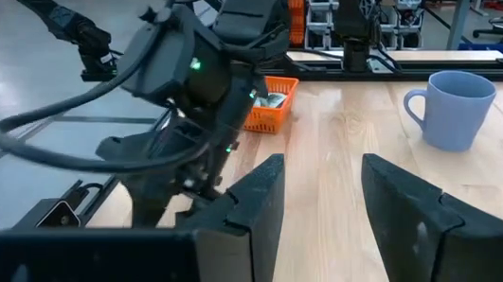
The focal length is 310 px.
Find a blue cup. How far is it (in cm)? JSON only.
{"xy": [452, 129], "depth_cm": 43.2}
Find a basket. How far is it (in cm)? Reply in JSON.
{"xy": [264, 121], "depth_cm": 49.9}
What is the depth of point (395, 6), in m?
2.088
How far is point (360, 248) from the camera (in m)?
0.328
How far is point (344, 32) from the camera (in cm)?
61.7
